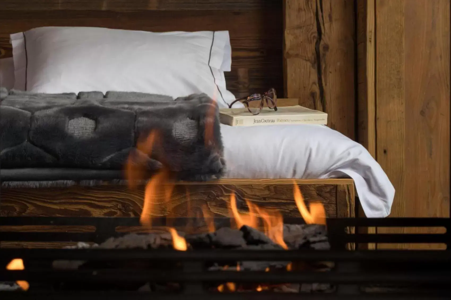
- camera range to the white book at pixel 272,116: 1.71 m
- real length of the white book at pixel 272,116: 0.25 m
